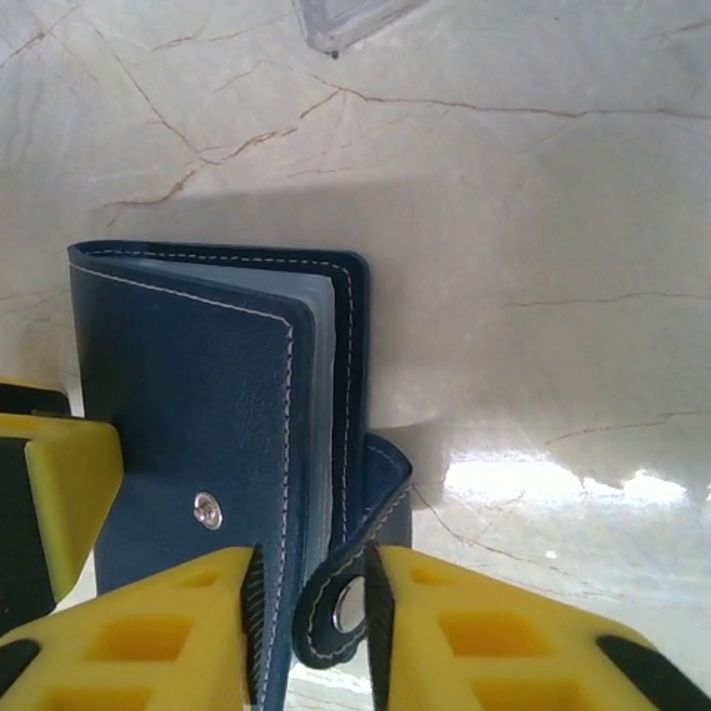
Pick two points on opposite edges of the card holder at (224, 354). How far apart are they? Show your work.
Physical span: about 6.9 cm
Edge pixels: (124, 480), (403, 456)
Span in the image = sqrt((403 - 124)^2 + (480 - 456)^2) = 280 px
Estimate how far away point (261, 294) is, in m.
0.11
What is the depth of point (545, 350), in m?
0.11
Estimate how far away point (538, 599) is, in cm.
7.1
